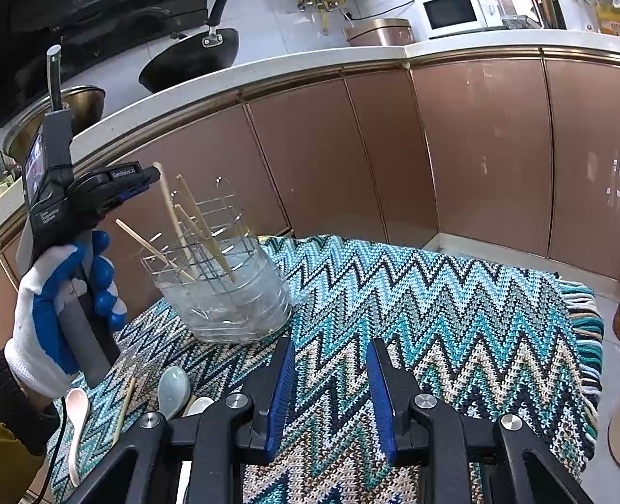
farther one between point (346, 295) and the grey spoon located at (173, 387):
point (346, 295)
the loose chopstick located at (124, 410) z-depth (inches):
10.2
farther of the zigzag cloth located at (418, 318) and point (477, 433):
zigzag cloth located at (418, 318)
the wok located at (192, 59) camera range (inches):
23.5
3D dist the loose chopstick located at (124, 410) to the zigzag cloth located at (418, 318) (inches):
14.0
